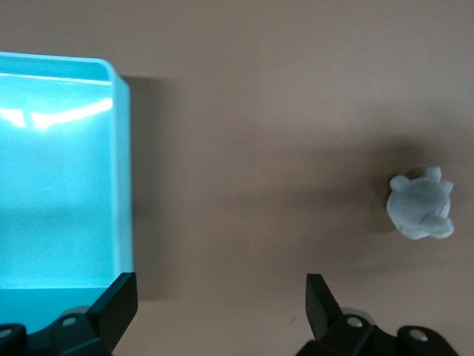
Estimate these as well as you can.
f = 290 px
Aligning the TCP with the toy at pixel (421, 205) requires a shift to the right.
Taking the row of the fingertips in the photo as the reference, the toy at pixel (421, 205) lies above it.
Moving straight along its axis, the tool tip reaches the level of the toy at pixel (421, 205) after 235 millimetres.
